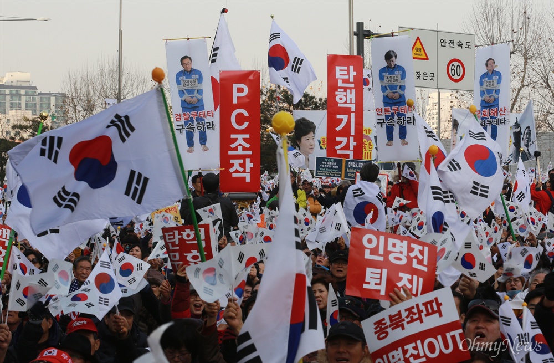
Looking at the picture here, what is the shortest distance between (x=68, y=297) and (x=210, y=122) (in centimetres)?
698

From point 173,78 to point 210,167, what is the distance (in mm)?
1806

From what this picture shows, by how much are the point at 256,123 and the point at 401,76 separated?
361 centimetres

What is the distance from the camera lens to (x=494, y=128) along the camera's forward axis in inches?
563

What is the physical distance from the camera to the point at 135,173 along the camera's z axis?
5.27 m

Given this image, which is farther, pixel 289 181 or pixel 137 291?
pixel 137 291

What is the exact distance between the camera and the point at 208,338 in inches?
196

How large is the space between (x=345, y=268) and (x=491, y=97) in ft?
28.0

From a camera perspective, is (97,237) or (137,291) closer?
(137,291)

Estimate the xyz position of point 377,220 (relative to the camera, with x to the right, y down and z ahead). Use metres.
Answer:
(1.32, 0.52, 9.62)

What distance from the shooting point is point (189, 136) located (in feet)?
40.5

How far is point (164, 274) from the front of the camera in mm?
8578

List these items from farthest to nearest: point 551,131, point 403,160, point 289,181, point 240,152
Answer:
point 551,131 > point 403,160 > point 240,152 > point 289,181

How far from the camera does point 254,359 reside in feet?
13.1

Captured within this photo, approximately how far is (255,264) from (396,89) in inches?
235

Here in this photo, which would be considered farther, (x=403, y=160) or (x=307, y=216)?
(x=403, y=160)

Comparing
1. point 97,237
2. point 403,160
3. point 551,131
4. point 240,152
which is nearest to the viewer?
point 97,237

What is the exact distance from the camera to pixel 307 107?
1433 inches

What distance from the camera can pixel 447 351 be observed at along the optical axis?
14.3 feet

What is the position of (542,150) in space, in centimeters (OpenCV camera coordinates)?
(1313, -154, 3619)

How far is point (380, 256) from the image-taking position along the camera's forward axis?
5109 mm

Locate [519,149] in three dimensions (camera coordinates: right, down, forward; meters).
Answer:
(5.71, -0.74, 17.17)

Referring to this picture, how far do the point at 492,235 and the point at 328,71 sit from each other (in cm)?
413
